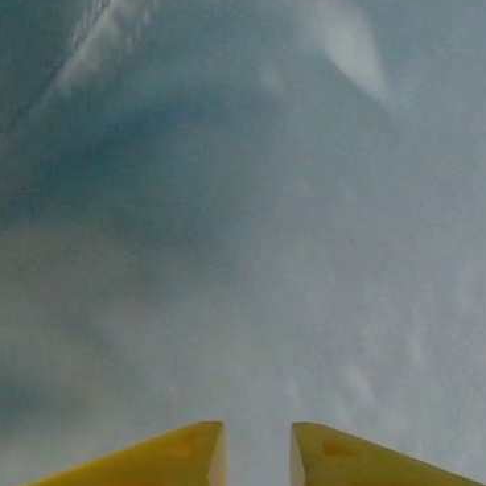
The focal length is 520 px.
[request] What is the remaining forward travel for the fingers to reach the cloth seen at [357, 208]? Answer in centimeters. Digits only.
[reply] 6.1
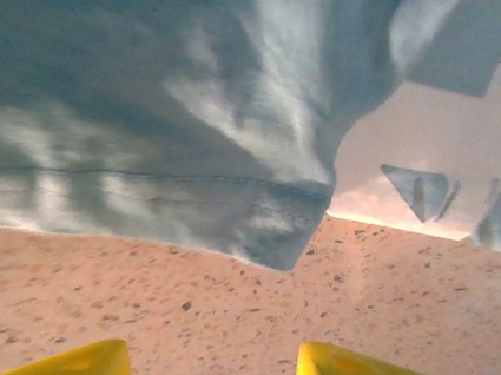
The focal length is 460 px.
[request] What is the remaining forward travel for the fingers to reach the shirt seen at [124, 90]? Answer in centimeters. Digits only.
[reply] 2.7
